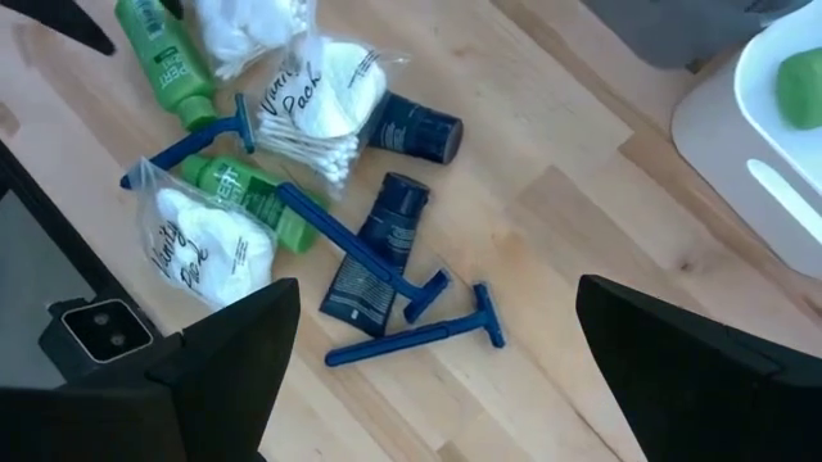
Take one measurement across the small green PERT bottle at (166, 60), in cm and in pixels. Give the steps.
Real size ≈ 3.5 cm
Edge pixels: (144, 71), (194, 47)
Size in the image = √((194 - 144)² + (71 - 47)²) = 55 px
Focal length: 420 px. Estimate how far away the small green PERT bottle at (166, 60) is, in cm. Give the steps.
Depth = focal length × real size / size in the image = 420 × 3.5 / 55 = 26.7 cm
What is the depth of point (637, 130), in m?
0.238
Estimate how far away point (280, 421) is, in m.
0.284
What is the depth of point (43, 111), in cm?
31.7
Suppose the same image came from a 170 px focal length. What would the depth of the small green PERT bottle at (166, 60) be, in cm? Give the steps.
Depth = focal length × real size / size in the image = 170 × 3.5 / 55 = 10.8 cm
